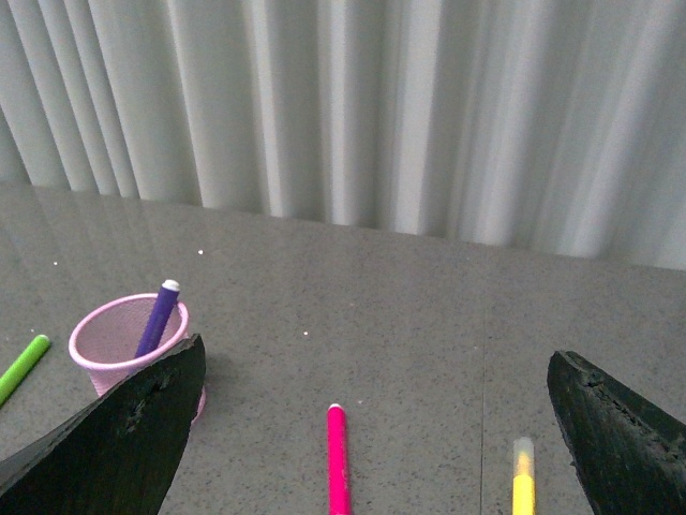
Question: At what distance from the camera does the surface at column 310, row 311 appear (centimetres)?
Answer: 51.1 cm.

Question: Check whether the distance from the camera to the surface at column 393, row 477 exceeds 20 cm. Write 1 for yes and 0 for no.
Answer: 1

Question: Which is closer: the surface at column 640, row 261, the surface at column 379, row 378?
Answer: The surface at column 379, row 378.

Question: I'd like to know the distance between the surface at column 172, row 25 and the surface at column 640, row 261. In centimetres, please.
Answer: 76.3 cm.

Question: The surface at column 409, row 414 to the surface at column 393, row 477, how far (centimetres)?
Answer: 6.3 cm.

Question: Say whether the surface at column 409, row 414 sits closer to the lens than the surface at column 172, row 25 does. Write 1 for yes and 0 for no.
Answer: 1

